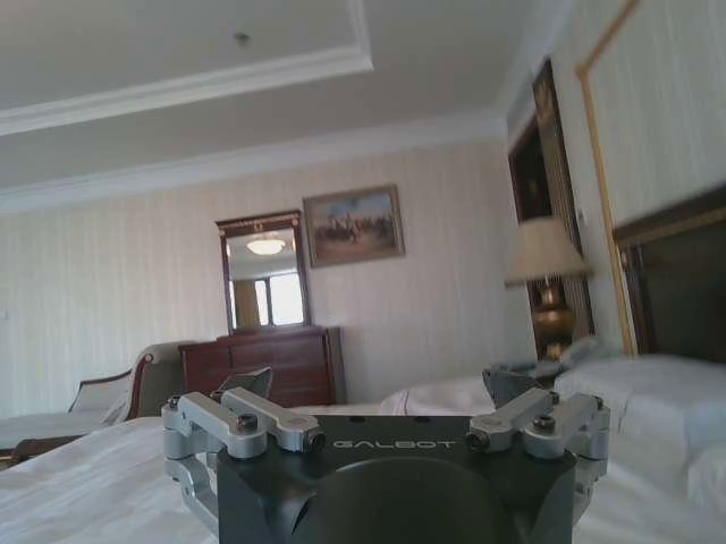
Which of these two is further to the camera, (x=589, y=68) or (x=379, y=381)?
(x=379, y=381)

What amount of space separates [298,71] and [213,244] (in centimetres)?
163.1

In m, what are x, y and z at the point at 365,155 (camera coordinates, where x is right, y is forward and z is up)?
(0.065, 3.610, 0.974)

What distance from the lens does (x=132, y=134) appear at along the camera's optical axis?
3.166 m

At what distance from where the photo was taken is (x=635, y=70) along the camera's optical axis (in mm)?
1570

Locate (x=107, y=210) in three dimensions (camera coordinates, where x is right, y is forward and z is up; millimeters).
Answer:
(-2179, 3842, 571)

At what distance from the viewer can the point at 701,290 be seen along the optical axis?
4.311ft

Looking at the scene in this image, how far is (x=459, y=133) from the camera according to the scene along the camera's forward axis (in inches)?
139.12

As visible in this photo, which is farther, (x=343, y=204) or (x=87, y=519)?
(x=343, y=204)

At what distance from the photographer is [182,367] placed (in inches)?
129.24

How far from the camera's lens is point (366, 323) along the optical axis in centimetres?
351.6

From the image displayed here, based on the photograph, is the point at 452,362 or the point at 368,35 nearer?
the point at 368,35

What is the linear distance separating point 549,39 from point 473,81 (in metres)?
0.703

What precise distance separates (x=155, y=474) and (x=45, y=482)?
342 millimetres

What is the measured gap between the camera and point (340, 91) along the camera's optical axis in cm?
293.4

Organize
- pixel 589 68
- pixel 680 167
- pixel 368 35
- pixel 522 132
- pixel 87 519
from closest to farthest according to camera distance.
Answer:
pixel 87 519 < pixel 680 167 < pixel 589 68 < pixel 368 35 < pixel 522 132

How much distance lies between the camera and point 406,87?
2.983 metres

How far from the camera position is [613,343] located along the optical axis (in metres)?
2.020

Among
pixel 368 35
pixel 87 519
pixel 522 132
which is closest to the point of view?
pixel 87 519

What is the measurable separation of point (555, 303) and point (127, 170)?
11.539ft

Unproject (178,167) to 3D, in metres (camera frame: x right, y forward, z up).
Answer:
(-1.529, 3.783, 0.929)

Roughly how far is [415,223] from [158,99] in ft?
6.576

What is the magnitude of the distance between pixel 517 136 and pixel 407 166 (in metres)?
0.853
